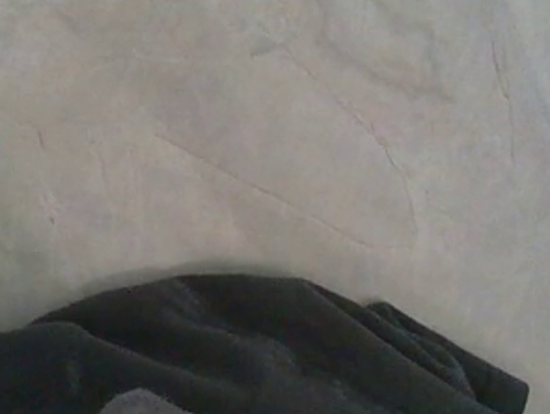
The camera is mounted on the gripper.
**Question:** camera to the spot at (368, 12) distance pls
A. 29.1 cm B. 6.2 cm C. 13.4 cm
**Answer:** A.

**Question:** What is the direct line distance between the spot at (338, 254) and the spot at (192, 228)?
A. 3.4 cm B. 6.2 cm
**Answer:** B.

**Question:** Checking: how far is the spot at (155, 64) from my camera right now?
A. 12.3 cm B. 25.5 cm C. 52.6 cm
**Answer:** B.

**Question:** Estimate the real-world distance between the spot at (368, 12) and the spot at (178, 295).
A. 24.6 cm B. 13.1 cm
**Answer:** B.

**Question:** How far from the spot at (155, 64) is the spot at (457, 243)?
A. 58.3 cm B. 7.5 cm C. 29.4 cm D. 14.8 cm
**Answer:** D.

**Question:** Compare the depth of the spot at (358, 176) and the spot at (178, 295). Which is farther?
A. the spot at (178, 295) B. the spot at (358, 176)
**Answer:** B.

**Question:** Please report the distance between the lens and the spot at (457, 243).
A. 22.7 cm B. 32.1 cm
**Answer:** B.

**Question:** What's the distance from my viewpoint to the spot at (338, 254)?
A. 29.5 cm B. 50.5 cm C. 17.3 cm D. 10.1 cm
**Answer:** A.

